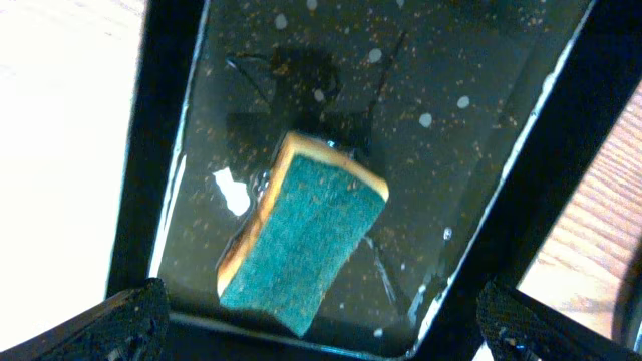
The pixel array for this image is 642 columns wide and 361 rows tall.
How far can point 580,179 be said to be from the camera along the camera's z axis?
0.463 feet

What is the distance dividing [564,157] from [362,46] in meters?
0.108

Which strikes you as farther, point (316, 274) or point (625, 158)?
point (625, 158)

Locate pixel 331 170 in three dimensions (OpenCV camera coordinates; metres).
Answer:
(0.004, -0.004, 0.145)

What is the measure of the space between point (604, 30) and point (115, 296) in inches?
8.60

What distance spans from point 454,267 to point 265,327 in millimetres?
123

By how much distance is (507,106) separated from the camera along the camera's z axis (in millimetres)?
170

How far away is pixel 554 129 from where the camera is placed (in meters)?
0.160

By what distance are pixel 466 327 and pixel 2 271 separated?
26.3 cm

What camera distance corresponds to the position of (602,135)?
0.453 ft

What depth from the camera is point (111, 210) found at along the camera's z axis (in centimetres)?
17.4

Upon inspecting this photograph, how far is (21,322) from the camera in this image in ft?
0.632

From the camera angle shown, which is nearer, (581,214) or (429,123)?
(429,123)

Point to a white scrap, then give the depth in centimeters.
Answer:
(233, 191), 17.4 centimeters

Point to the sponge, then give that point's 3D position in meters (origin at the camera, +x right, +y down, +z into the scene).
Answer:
[306,236], at (-0.008, 0.026, 0.153)

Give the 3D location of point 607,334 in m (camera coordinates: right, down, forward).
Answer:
(0.202, 0.109, 0.230)

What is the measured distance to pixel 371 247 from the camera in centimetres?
19.0

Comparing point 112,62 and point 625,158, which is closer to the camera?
point 112,62

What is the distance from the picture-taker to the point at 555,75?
16.7 cm
